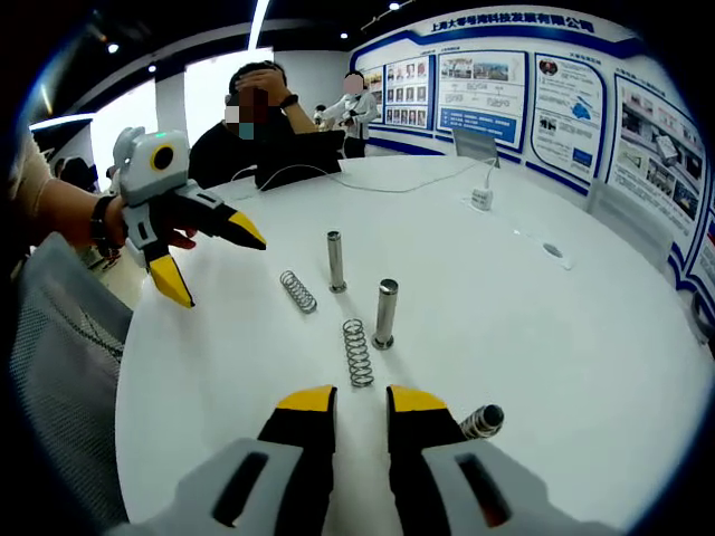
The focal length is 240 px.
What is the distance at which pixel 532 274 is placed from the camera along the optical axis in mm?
245

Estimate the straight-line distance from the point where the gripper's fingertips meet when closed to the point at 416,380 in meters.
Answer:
0.043

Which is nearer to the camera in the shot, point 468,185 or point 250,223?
point 250,223

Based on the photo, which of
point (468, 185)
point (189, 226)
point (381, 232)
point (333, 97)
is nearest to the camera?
point (189, 226)

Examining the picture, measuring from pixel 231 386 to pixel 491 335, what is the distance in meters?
0.212

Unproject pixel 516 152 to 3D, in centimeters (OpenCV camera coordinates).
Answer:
(141.7, -113.5, 159.2)

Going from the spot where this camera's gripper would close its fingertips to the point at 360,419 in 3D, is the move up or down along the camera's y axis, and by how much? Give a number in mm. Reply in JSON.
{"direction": "down", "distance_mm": 28}

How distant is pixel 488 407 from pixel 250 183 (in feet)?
2.231

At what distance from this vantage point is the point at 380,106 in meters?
3.117

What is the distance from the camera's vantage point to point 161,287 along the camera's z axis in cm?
12.8

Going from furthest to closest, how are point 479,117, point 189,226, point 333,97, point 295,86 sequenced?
point 333,97
point 295,86
point 479,117
point 189,226

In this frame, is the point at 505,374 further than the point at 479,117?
No

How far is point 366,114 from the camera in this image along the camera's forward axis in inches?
80.82

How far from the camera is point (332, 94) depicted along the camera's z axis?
3537 mm

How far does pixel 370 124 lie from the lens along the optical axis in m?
3.557

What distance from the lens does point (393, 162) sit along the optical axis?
714 mm

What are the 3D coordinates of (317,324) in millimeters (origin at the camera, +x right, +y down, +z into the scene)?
(-36, 40, 190)

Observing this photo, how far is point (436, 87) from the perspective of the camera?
2.037 metres

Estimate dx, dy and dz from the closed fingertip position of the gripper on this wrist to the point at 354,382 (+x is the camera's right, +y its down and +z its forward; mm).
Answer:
(-9, 10, 22)

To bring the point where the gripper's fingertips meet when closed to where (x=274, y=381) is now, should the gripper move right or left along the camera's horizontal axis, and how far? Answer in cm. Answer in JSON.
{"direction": "left", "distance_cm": 6.6}

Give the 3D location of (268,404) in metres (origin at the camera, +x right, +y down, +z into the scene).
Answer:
(-0.062, 0.086, 0.132)

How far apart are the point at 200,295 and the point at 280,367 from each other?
5.48 inches

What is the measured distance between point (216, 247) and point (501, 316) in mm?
367

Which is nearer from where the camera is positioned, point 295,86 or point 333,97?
point 295,86

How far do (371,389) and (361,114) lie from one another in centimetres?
259.5

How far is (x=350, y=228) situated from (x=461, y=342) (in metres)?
0.217

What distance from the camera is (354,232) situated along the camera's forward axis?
0.314m
